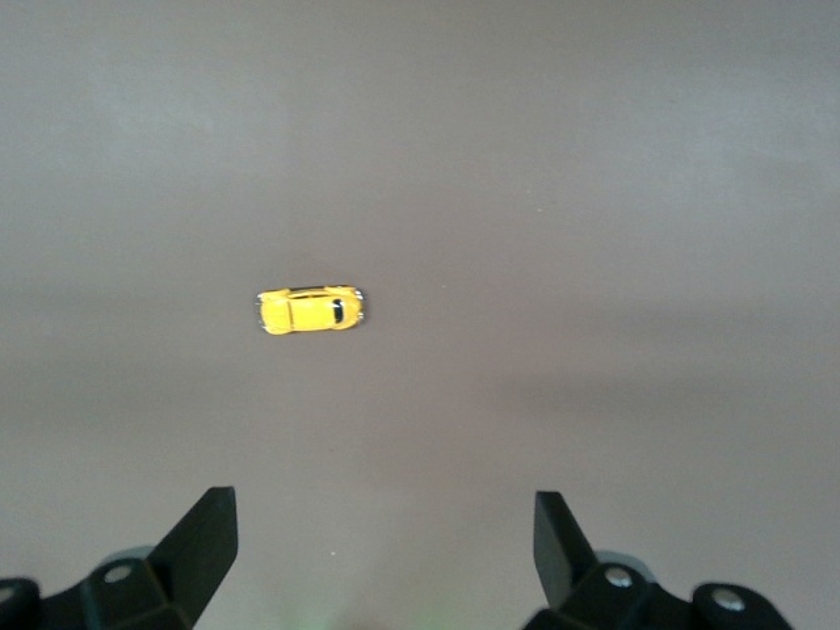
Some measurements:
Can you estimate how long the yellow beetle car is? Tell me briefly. 113 mm.
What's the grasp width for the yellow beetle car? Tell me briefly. Just about 44 mm.
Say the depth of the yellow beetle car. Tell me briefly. Somewhere near 516 mm.
